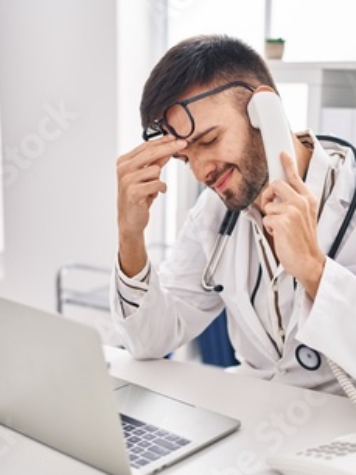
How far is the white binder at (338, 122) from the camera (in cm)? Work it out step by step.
Edge pixels: (349, 108), (349, 141)
Actual span ≈ 9.1 cm
Span in the image = 141 - 108 = 33 px
Focal length ≈ 660 px
Depth = focal length × actual span / span in the image = 660 × 9.1 / 33 = 182.0 cm
